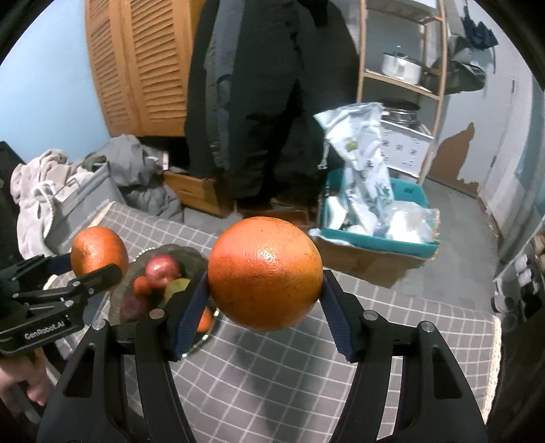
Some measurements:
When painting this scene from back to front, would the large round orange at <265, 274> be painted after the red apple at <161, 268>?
yes

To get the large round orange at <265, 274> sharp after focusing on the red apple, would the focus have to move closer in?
yes

